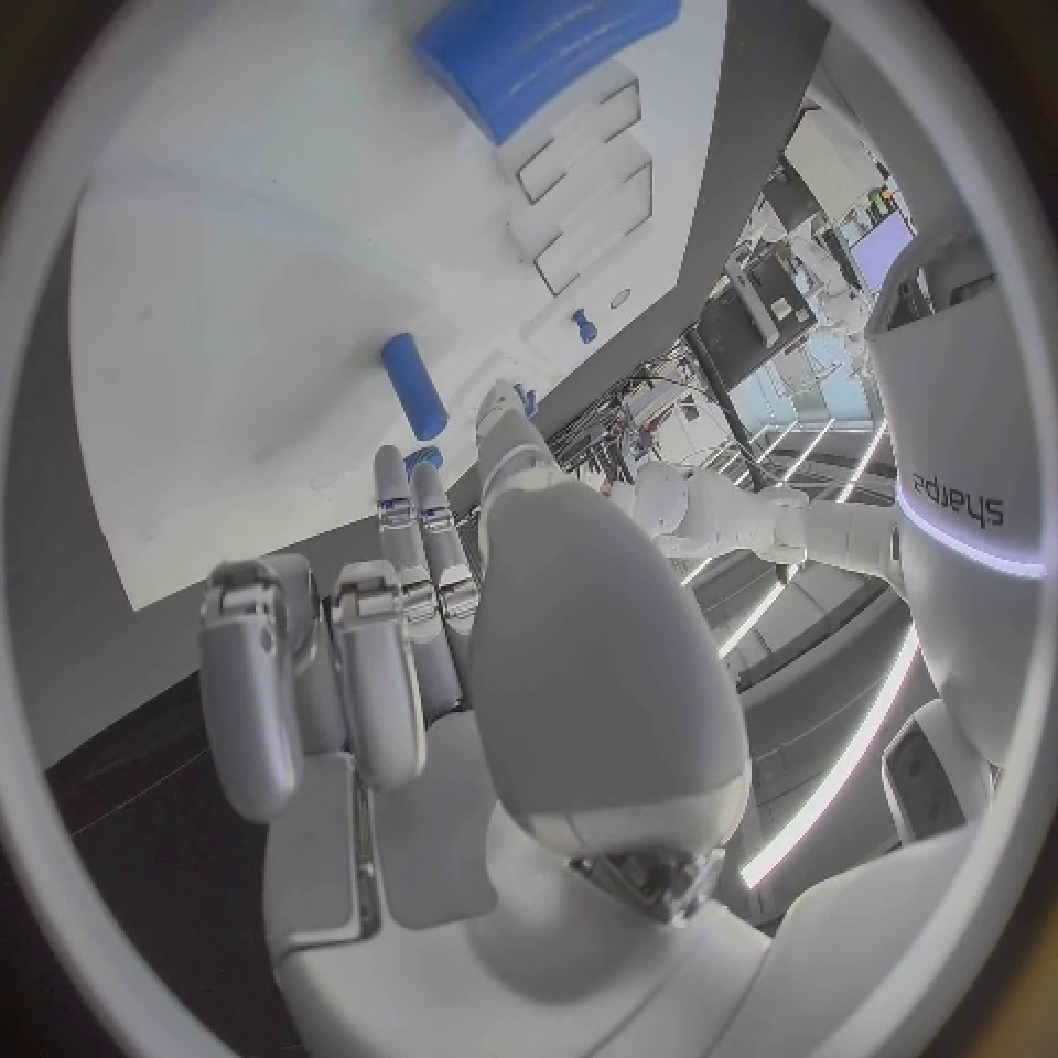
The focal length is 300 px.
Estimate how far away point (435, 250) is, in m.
0.098
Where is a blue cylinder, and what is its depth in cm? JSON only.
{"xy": [406, 369], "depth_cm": 11.7}
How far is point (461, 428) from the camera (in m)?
0.287
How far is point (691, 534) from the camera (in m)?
0.380
